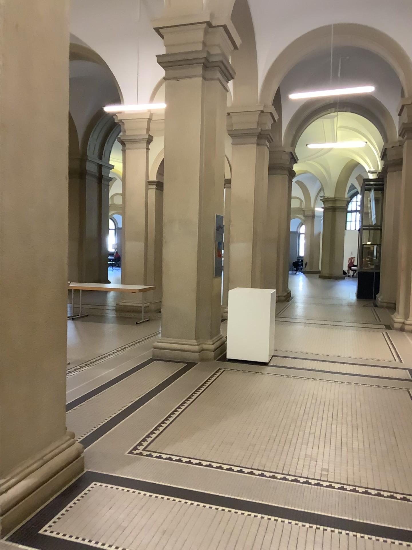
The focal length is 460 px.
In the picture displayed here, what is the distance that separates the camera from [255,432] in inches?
153

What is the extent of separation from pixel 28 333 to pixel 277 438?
221 centimetres

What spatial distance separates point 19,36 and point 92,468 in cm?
279

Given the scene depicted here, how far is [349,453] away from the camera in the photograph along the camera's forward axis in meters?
3.54

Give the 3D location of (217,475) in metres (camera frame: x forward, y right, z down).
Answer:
(3.16, 0.08, 1.43)

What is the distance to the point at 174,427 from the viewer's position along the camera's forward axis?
3926 millimetres

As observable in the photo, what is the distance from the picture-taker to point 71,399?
443 cm

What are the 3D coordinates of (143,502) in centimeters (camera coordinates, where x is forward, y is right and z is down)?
(280, -38, 144)

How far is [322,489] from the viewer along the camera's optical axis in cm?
299

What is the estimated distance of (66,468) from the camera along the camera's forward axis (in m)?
2.99

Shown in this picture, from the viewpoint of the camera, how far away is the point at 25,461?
8.80 feet

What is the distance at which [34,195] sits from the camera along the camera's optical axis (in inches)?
106

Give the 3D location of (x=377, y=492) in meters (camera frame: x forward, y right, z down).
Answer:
(2.98, 1.13, 1.46)

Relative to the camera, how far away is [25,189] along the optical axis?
103 inches

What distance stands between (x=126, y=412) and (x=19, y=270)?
2.09m
